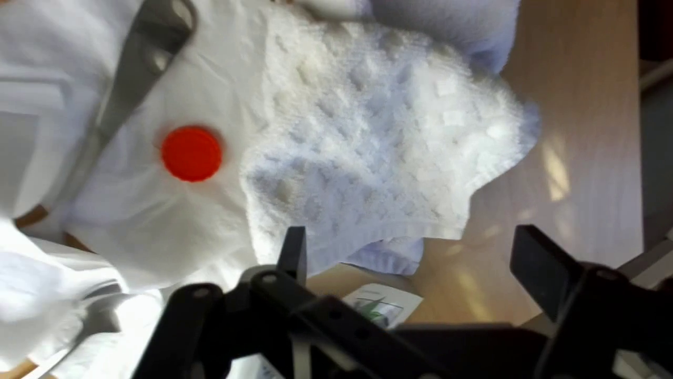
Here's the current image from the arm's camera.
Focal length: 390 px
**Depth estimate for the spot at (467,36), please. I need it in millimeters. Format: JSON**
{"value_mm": 201}

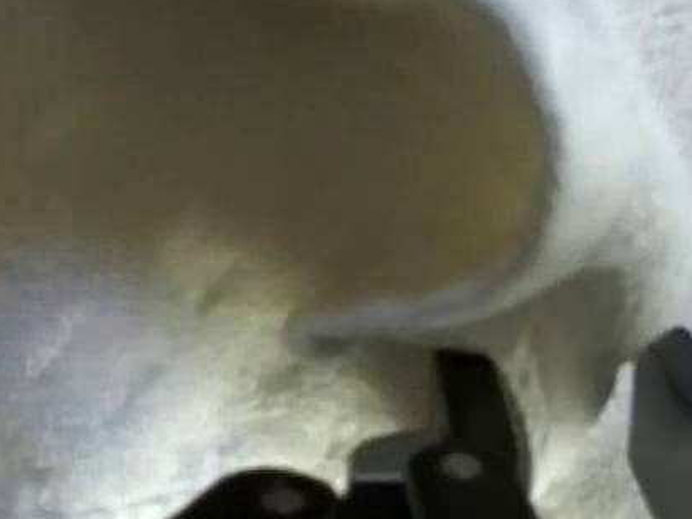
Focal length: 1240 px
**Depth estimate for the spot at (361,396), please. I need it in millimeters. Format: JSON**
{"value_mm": 169}

